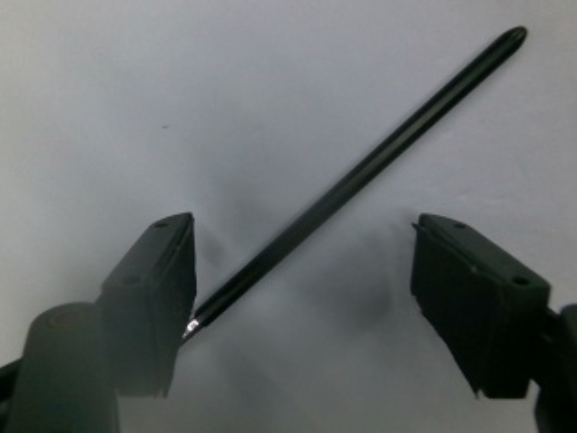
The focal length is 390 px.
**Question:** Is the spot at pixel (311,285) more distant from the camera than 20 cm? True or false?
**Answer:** False

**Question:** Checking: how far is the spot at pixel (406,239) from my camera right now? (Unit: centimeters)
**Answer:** 11.2 cm

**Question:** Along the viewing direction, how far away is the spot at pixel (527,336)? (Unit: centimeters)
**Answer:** 6.7 cm

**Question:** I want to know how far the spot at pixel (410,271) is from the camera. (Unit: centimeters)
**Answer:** 11.3 cm

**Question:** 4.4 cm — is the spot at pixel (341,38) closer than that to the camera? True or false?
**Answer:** False

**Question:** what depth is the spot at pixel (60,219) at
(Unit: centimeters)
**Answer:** 11.7 cm

